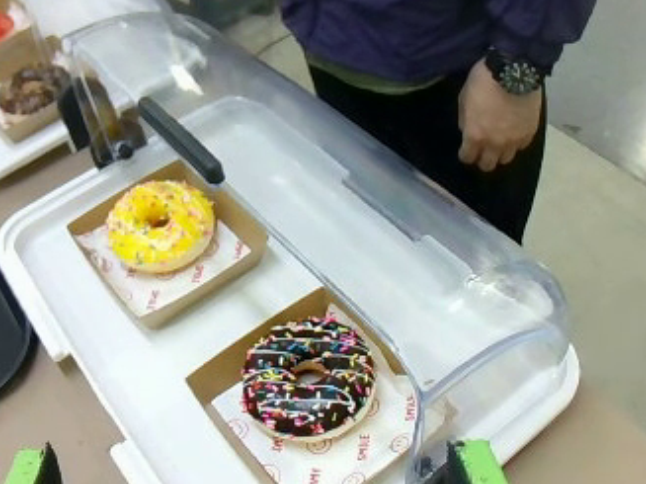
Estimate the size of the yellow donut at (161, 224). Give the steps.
True size ≈ 9.4 cm
Opposite edges: (107, 228), (214, 228)
Apparent size = 214 - 107 = 107 px
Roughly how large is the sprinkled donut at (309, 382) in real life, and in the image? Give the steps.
True size ≈ 9.0 cm
Opposite edges: (243, 379), (374, 379)
Apparent size = 374 - 243 = 131 px
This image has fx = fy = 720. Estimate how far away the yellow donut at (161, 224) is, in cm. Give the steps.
Distance = focal length · true size / apparent size = 720 · 9.4 / 107 = 63.3 cm
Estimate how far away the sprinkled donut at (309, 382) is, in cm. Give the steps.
Distance = focal length · true size / apparent size = 720 · 9.0 / 131 = 49.5 cm
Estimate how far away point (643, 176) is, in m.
1.79
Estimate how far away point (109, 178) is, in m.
0.68
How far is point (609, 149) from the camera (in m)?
1.87
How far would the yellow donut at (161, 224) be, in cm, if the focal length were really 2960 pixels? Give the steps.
Distance = focal length · true size / apparent size = 2960 · 9.4 / 107 = 260.0 cm
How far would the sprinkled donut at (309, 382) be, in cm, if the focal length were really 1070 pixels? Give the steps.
Distance = focal length · true size / apparent size = 1070 · 9.0 / 131 = 73.5 cm
